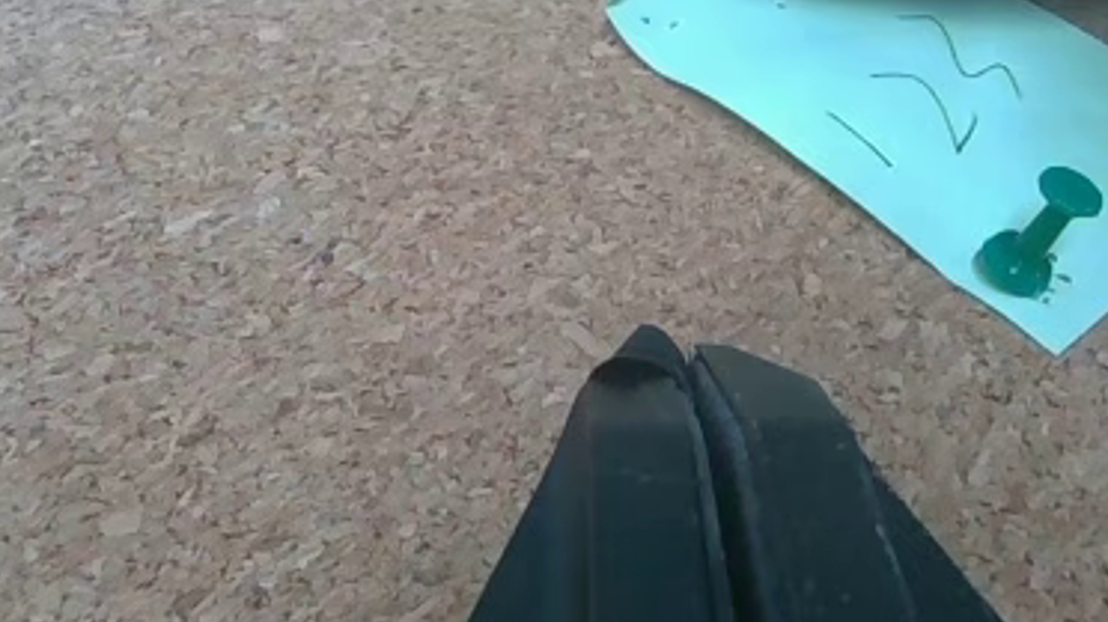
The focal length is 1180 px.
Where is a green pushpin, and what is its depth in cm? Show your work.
Pixel: (1017, 260)
Edges: (998, 286), (1088, 179)
Apparent size = √((1088 − 998)² + (286 − 179)²) = 140 px
True size ≈ 1.5 cm
Depth = focal length × true size / apparent size = 1180 × 1.5 / 140 = 12.6 cm
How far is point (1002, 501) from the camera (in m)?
0.105
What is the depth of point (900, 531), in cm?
7.4
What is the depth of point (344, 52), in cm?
14.8
